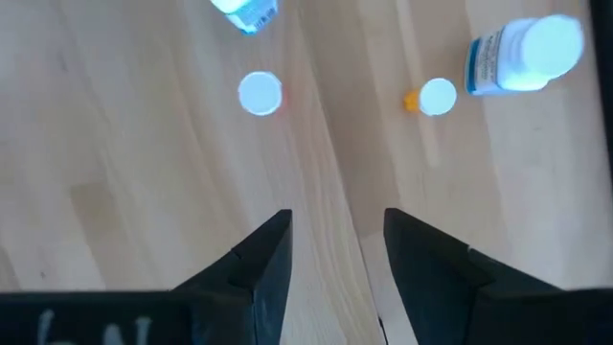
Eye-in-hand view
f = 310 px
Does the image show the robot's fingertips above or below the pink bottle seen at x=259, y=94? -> Below
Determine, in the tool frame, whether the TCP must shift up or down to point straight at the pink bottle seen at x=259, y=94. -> Up
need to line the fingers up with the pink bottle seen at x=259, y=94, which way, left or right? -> Left
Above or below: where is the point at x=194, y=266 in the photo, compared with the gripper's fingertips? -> Below
